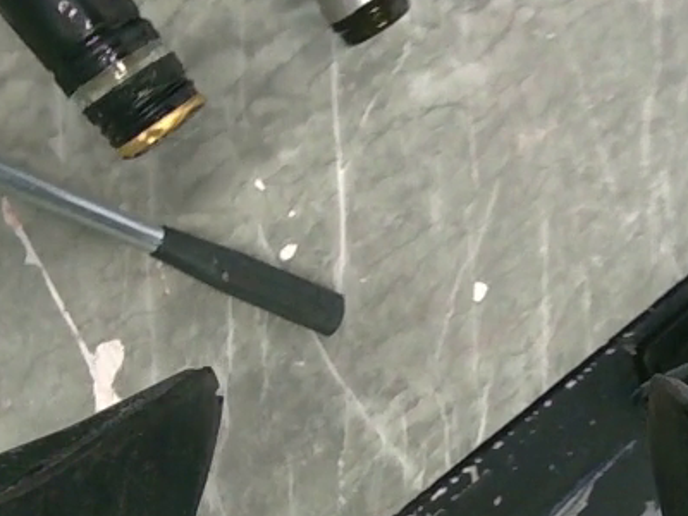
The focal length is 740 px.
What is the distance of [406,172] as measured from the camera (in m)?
0.338

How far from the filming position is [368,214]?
0.329 m

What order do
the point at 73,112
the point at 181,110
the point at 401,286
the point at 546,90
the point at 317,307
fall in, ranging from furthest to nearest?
the point at 546,90 → the point at 401,286 → the point at 317,307 → the point at 73,112 → the point at 181,110

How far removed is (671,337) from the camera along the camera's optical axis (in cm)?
44.3

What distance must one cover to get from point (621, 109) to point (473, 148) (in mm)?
120

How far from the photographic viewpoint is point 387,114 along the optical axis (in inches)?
13.08

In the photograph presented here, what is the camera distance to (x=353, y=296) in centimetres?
32.6

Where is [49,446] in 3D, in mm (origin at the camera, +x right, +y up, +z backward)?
(-39, -26, -106)

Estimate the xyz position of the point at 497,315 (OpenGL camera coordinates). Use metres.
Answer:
(0.079, -0.029, -0.372)

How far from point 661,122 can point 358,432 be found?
27.3 cm

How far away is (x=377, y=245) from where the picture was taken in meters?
0.331

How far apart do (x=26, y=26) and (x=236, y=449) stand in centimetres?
16.9

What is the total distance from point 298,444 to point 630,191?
0.250 m

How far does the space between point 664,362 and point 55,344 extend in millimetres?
347

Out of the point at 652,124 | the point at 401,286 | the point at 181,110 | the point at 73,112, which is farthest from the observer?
the point at 652,124

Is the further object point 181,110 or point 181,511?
point 181,110

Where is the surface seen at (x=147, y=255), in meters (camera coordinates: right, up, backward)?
(-0.069, 0.000, -0.279)

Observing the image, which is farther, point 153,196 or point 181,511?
point 153,196

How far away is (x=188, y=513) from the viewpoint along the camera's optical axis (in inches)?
5.41

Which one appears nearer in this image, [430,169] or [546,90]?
[430,169]

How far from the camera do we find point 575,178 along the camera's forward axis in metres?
0.399

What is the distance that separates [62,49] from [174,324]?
0.377 ft

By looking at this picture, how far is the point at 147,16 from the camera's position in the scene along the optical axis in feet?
0.910
